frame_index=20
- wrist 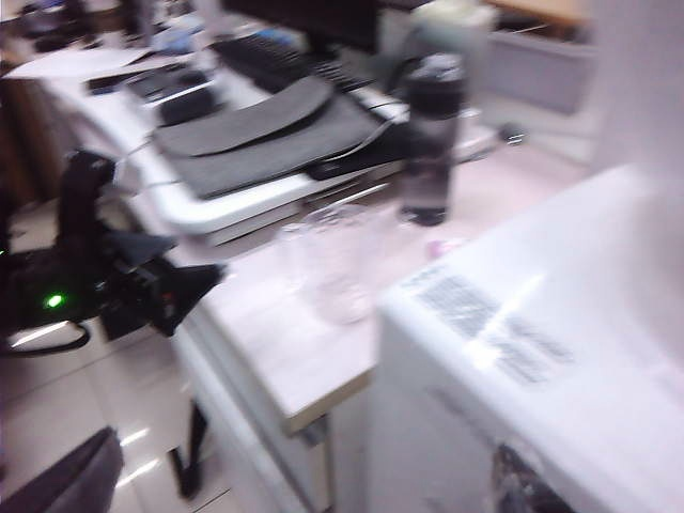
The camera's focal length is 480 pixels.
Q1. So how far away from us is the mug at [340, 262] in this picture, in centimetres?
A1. 59.8 cm

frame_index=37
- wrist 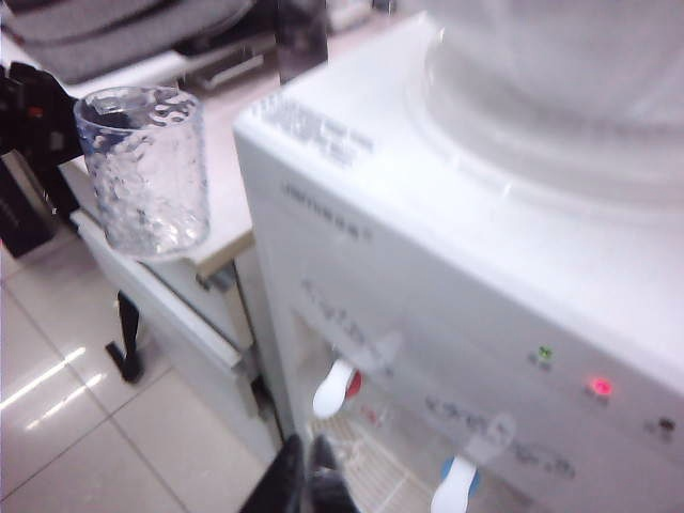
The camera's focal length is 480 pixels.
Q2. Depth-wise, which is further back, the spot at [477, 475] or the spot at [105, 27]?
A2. The spot at [105, 27]

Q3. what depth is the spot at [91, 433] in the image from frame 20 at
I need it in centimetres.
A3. 129.4 cm

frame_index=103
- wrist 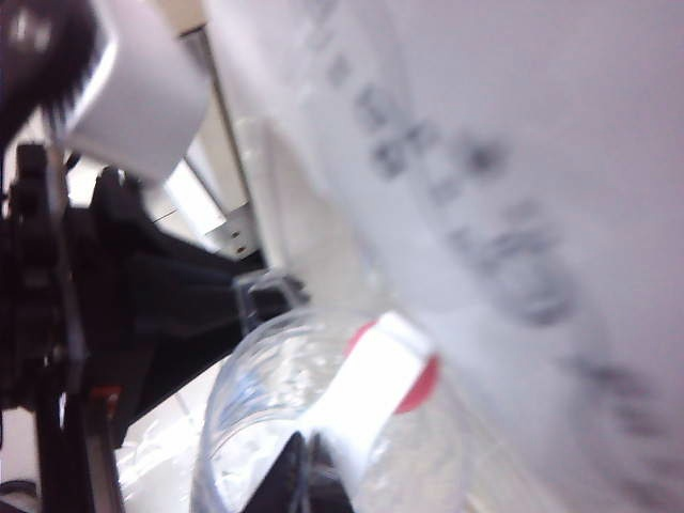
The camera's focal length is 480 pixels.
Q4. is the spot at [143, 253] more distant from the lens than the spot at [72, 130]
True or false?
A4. True

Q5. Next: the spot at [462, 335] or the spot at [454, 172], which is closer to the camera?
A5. The spot at [454, 172]

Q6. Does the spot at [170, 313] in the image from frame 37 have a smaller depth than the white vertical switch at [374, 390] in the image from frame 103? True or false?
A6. False

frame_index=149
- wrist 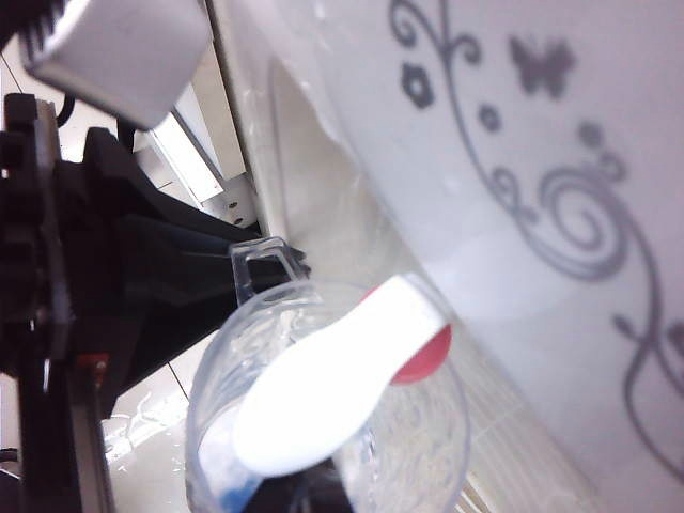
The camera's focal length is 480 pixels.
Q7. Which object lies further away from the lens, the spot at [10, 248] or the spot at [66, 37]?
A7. The spot at [10, 248]

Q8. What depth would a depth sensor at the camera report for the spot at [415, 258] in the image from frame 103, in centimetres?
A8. 8.3 cm

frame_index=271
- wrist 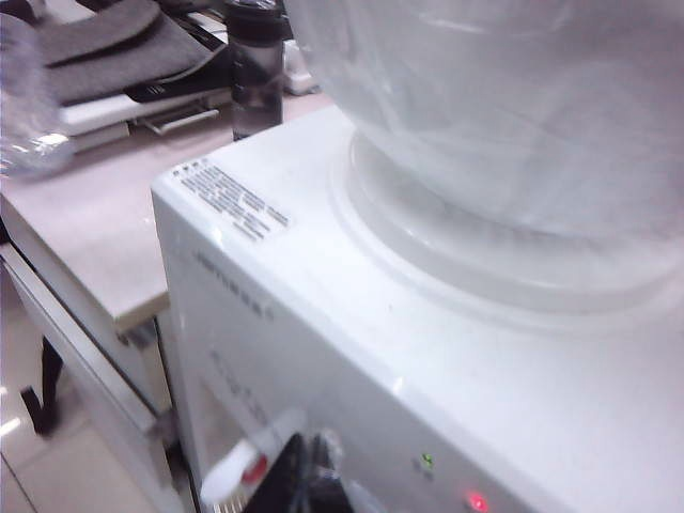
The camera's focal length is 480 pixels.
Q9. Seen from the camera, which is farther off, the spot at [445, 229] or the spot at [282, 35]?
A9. The spot at [282, 35]

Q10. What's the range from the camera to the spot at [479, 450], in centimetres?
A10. 18.0 cm

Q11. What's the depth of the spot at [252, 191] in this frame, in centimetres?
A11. 27.8 cm

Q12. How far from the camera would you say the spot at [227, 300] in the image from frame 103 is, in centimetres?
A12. 16.4 cm

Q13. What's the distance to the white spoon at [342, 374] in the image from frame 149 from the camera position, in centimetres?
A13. 9.3 cm

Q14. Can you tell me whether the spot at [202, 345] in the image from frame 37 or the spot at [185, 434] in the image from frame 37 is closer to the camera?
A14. The spot at [202, 345] in the image from frame 37

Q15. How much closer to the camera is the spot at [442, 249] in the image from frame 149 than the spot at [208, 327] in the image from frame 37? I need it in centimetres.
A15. 58.7 cm

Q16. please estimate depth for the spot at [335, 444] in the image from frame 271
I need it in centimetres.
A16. 24.5 cm

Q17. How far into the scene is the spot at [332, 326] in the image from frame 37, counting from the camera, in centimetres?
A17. 33.1 cm

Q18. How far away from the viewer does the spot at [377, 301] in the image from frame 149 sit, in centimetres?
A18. 10.2 cm

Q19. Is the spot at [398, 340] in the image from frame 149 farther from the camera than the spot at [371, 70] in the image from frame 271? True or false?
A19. False

